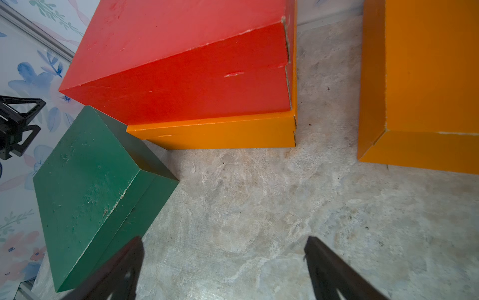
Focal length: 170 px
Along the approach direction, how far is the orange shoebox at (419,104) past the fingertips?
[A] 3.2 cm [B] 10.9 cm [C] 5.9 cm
B
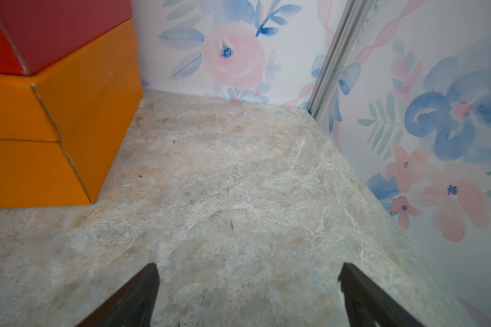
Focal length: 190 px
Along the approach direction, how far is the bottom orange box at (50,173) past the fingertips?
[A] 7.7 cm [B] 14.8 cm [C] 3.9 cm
A
